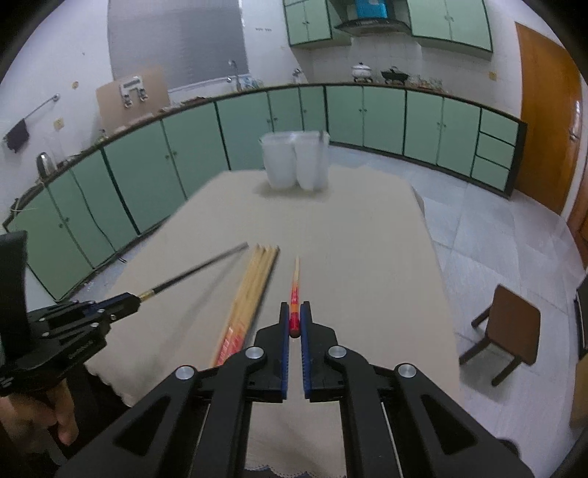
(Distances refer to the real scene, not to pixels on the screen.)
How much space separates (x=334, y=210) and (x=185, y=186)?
4.658ft

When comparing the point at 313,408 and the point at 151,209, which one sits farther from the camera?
the point at 151,209

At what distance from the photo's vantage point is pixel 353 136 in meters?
2.224

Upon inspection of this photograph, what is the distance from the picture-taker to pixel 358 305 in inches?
10.70

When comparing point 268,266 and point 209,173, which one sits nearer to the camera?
point 268,266

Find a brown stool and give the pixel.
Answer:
(509, 324)

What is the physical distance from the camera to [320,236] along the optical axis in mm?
382

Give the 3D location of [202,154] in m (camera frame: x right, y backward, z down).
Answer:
(-0.679, -1.469, -0.710)

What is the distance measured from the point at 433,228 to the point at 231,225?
120.2 cm

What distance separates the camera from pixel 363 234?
0.376 metres

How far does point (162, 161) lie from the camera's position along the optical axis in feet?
4.148

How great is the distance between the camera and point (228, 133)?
1.542 meters

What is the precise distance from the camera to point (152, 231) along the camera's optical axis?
4.664 ft

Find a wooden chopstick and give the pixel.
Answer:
(295,279)

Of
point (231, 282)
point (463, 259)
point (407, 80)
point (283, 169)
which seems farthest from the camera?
point (407, 80)

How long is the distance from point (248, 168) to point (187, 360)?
1822 millimetres

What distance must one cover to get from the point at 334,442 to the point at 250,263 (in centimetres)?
27.3

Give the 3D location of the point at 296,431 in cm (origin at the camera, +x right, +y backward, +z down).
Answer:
(0.2, -16.7, 17.4)

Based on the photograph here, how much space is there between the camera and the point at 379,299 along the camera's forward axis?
10.80 inches
